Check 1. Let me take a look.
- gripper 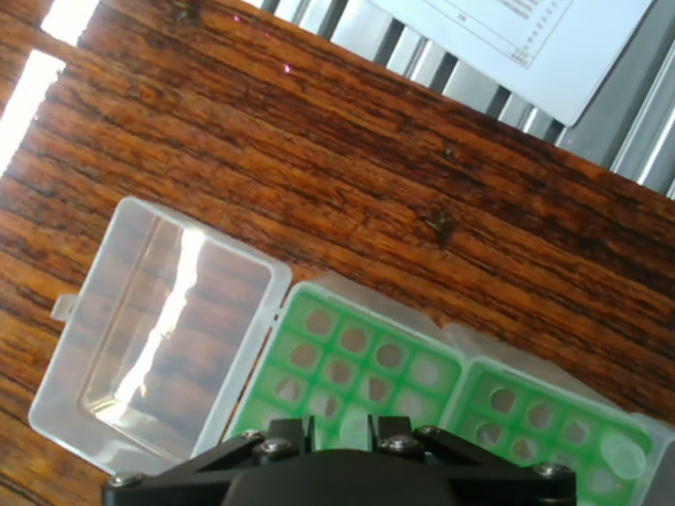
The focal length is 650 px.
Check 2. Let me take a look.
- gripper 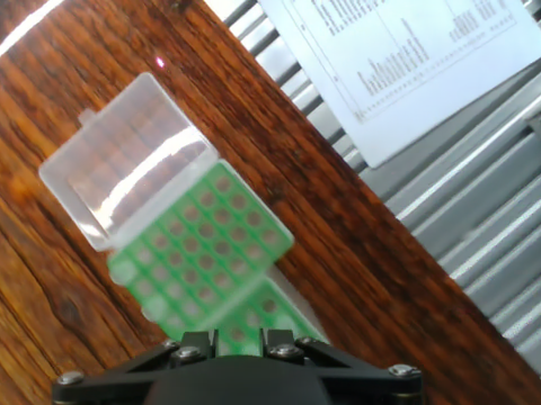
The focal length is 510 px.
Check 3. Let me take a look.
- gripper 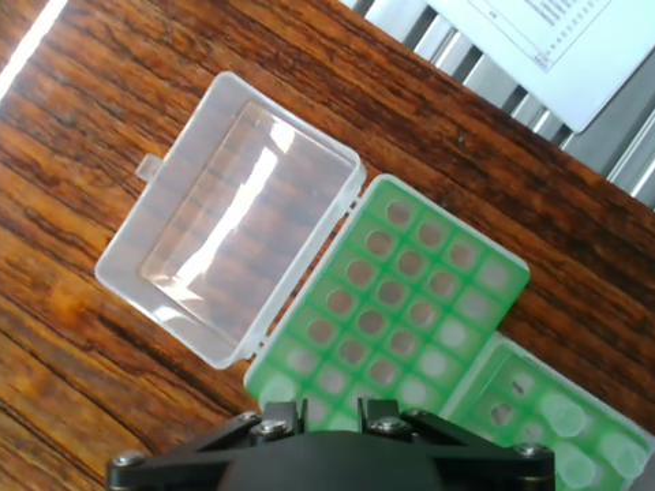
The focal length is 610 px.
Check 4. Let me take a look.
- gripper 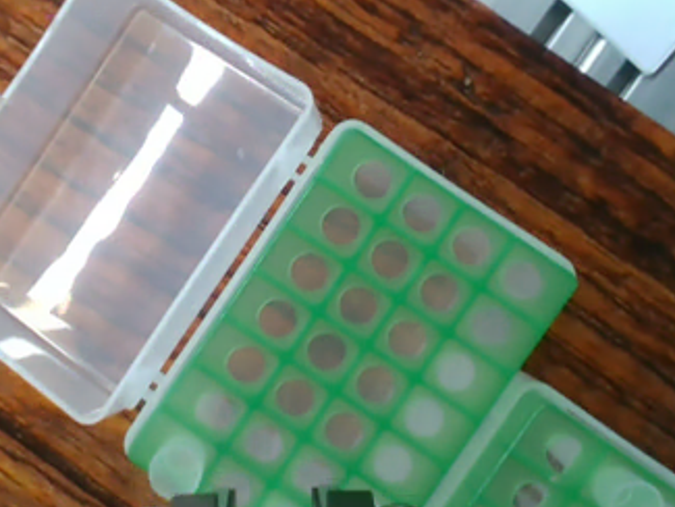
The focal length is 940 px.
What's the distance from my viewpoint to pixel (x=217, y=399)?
Approx. 0.28 meters
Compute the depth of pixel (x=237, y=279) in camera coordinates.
Approx. 0.28 meters
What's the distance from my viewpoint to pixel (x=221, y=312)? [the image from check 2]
Approx. 0.39 meters
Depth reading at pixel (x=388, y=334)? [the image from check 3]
Approx. 0.29 meters
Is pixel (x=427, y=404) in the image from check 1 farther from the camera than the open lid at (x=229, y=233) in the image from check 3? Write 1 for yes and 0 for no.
0
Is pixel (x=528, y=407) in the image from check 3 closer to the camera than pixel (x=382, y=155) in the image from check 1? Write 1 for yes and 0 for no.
1
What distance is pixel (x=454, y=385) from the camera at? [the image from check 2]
Approx. 0.53 meters
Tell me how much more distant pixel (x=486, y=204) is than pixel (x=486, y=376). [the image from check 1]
Approx. 0.13 meters
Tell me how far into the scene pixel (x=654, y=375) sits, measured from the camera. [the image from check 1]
Approx. 0.42 meters
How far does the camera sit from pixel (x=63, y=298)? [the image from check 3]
Approx. 0.43 meters
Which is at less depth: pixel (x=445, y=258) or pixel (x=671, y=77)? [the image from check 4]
Pixel (x=445, y=258)
